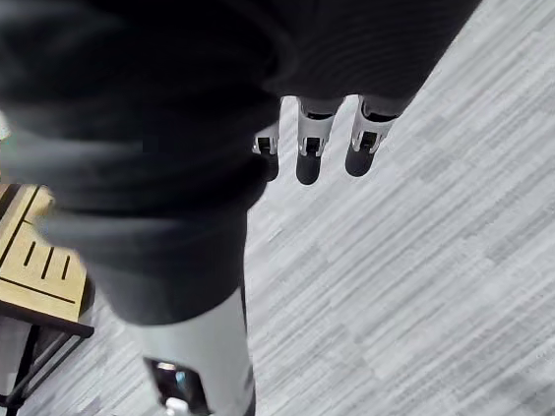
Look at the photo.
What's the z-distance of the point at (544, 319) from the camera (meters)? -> Close to 0.445 m.
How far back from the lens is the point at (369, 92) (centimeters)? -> Roughly 8.8 cm from the viewpoint.
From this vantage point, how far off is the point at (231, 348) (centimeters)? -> Close to 8.9 cm.
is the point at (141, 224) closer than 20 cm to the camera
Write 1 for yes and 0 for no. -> 1
